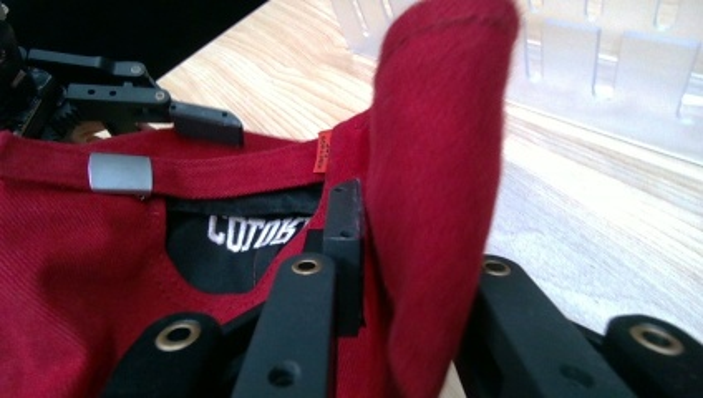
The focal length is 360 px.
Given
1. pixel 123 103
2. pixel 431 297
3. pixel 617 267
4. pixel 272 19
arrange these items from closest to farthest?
1. pixel 431 297
2. pixel 617 267
3. pixel 123 103
4. pixel 272 19

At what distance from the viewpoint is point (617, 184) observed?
0.633 ft

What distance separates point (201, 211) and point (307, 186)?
0.229 feet

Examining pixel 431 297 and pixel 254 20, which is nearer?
pixel 431 297

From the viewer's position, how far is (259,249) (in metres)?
0.226

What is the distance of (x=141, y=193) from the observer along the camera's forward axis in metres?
0.208

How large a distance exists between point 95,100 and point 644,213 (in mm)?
311

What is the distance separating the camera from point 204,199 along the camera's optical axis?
229 millimetres

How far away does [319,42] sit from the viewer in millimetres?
391

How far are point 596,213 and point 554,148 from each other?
0.050 metres

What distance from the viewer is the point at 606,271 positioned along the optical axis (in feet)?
0.561

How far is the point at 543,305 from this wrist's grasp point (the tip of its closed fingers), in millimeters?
56

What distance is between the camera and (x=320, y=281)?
0.070 m

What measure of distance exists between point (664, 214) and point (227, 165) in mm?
242

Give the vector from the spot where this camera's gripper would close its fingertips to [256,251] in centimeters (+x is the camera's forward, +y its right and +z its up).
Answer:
(11.6, -6.7, -2.9)

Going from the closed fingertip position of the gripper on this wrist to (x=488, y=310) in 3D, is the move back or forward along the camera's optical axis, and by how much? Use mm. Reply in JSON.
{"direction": "back", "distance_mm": 46}

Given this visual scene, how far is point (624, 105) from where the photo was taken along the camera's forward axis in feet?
0.625

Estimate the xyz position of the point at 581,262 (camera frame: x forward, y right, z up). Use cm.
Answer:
(17.7, 11.6, -3.2)

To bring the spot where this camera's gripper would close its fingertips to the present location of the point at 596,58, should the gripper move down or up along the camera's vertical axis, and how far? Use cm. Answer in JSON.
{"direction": "up", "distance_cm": 7.6}

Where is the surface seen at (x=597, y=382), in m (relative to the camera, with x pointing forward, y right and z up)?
(0.047, 0.033, -0.024)

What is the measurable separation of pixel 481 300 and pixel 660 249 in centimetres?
16.0

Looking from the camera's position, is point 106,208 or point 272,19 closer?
point 106,208

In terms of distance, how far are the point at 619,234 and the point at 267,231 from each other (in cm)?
19.6

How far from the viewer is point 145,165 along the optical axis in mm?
209

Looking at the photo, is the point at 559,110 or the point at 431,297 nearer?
the point at 431,297

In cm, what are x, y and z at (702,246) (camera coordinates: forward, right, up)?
(16.4, 16.4, -2.2)

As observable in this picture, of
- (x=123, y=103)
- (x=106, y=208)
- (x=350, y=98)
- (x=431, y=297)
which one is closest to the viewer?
(x=431, y=297)
